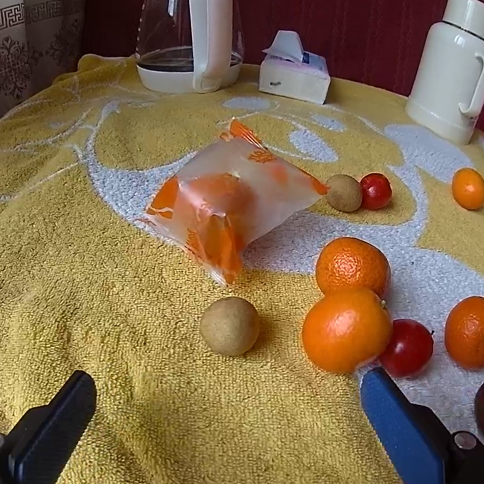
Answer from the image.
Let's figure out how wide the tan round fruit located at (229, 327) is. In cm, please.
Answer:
Approx. 2.6 cm.
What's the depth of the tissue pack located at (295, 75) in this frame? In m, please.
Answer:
Approx. 0.371 m.
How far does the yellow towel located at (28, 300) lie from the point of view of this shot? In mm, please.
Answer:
Approx. 156 mm.
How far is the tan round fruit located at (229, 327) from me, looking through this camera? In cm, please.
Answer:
Approx. 13.6 cm.
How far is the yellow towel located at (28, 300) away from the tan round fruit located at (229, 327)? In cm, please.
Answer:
Approx. 11.2 cm.
